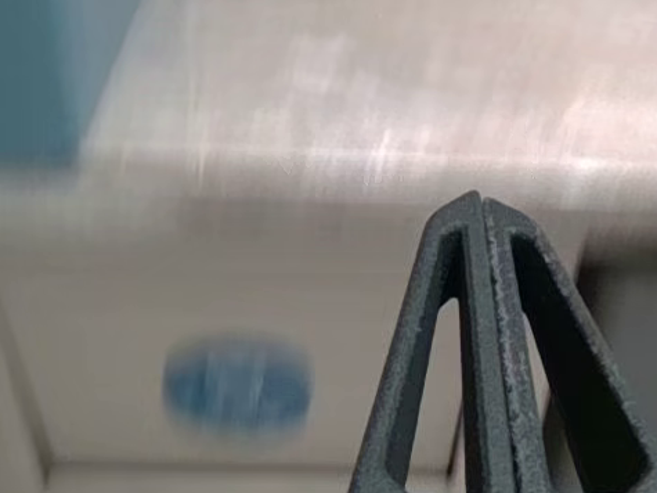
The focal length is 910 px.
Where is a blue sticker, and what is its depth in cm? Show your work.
Position in the image: (234, 378)
Endpoints: (163, 387), (310, 387)
Span in pixels = 310 − 163 = 147 px
Actual span ≈ 10.0 cm
Distance = focal length × actual span / span in pixels = 910 × 10.0 / 147 = 61.9 cm
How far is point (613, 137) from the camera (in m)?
0.516
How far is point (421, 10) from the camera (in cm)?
66.3
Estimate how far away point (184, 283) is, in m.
0.557
